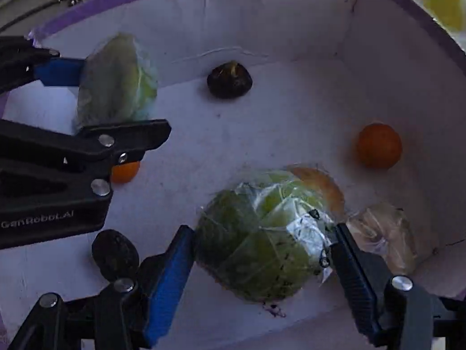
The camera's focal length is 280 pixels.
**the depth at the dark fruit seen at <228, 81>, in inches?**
9.7

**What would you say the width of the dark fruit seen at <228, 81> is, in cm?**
4.0

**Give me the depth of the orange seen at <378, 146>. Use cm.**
21.6

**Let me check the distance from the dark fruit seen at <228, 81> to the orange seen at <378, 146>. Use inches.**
5.7

